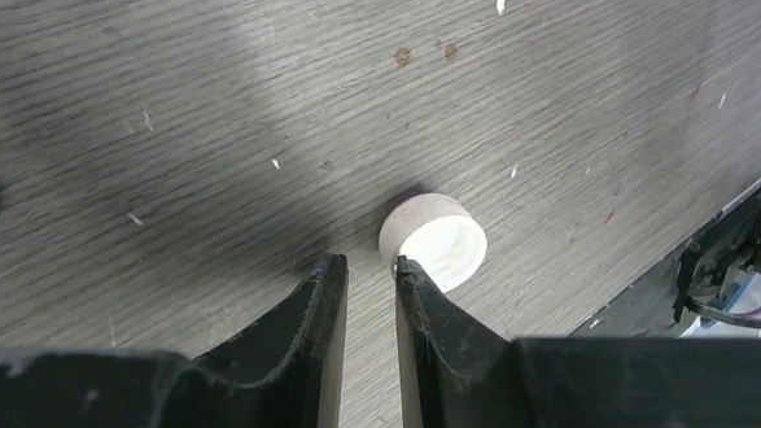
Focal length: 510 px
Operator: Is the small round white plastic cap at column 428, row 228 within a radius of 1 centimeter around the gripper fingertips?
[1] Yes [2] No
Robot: 2
